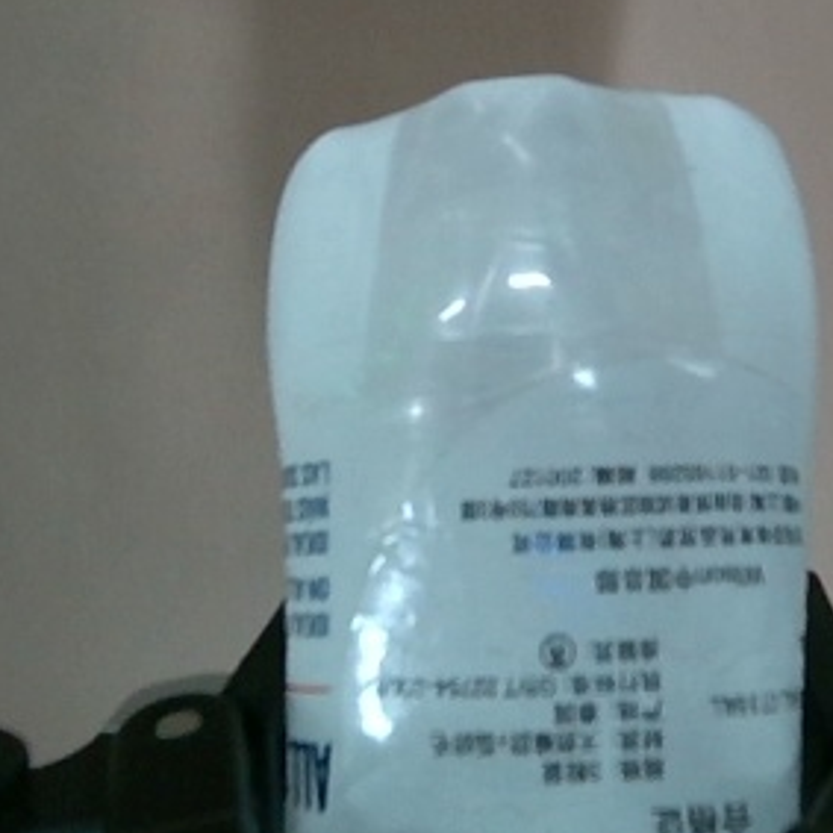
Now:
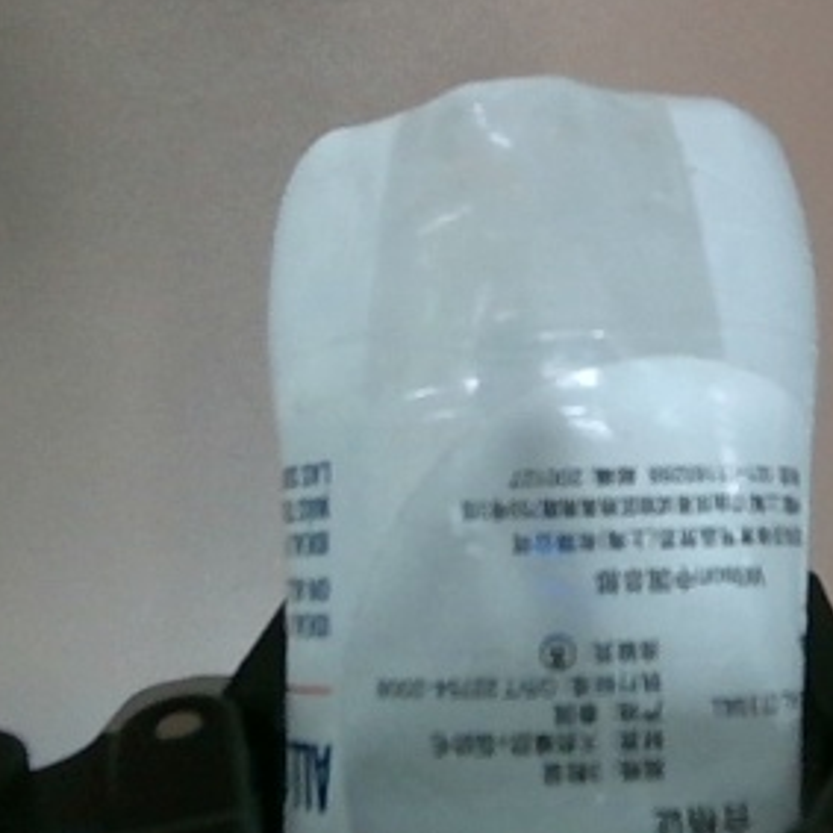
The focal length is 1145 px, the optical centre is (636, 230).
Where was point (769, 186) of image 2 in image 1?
moved
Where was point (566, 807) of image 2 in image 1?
moved
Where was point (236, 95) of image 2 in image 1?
hidden
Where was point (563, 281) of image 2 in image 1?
moved
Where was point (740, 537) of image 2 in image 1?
moved
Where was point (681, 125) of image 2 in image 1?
moved
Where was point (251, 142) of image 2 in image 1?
hidden
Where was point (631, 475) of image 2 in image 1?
moved
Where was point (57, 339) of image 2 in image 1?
out of view
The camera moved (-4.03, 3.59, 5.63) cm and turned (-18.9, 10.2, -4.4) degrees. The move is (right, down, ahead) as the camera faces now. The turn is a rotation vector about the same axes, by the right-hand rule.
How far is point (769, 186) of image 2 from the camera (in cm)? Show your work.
In image 1: it moved, so can't triangulate
Depth ≈ 12.5 cm
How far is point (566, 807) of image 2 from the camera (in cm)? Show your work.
In image 1: it moved, so can't triangulate
Depth ≈ 10.3 cm
